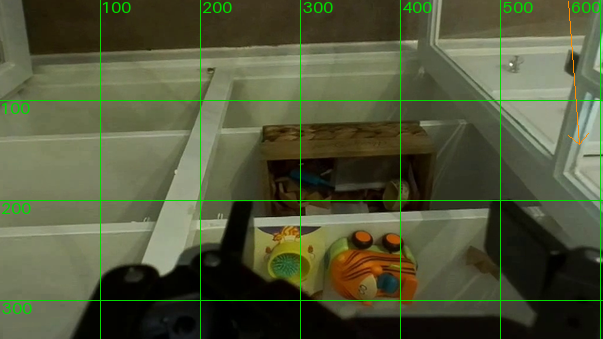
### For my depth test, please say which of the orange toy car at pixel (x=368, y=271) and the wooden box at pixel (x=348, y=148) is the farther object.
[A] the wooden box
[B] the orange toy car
A

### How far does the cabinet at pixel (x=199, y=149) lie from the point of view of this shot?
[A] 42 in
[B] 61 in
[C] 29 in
C

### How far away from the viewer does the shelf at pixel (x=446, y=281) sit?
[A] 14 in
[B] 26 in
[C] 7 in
B

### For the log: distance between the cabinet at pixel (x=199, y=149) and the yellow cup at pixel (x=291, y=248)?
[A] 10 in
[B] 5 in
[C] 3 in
A

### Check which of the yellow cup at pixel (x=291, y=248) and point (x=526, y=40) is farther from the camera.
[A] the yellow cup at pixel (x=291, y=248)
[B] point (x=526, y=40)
B

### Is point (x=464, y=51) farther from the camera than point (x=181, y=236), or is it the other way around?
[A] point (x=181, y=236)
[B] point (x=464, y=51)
B

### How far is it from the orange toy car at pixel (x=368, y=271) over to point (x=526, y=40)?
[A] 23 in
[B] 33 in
B

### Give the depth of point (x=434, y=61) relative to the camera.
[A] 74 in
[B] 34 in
B

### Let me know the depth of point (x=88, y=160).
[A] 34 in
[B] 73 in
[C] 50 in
A

